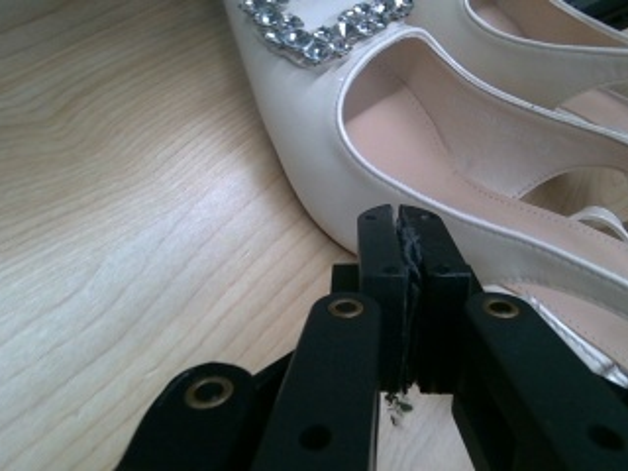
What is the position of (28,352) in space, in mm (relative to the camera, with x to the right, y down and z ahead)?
(-77, 32, 123)

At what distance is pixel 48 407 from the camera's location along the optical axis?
12.1 cm

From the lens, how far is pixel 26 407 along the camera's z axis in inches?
4.69

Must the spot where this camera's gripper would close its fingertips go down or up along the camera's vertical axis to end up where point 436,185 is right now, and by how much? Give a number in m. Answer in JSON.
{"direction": "up", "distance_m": 0.021}

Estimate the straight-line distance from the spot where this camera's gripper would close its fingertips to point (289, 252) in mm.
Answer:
55

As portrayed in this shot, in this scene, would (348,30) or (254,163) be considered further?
(254,163)

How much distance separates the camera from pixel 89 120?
5.84 inches

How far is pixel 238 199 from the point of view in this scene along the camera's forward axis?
0.157 metres

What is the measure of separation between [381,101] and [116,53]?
0.327ft

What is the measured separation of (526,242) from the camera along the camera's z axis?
0.329ft

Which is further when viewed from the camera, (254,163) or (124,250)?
(254,163)

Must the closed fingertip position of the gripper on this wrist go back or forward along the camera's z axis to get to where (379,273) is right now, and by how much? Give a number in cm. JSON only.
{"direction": "back", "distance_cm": 3.6}

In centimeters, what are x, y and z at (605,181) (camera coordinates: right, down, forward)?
(17.2, -3.2, 23.5)

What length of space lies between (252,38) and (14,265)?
10.1cm

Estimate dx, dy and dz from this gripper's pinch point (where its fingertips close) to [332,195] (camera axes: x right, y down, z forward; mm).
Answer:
(-14, -15, 33)

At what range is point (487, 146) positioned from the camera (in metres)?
0.161

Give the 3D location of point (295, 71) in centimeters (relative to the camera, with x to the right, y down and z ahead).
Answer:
(-0.6, -5.4, 14.0)

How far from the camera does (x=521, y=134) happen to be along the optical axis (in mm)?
150

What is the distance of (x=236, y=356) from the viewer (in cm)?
14.0

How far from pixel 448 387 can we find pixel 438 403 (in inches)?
3.46

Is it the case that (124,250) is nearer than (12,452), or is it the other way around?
(12,452)

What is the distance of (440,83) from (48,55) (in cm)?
13.9

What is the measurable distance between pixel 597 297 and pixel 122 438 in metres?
0.130

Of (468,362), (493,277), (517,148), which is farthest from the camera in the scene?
(517,148)

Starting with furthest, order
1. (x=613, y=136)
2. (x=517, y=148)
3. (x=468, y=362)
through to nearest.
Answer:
1. (x=517, y=148)
2. (x=613, y=136)
3. (x=468, y=362)

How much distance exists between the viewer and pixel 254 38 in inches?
5.75

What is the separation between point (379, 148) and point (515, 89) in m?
0.066
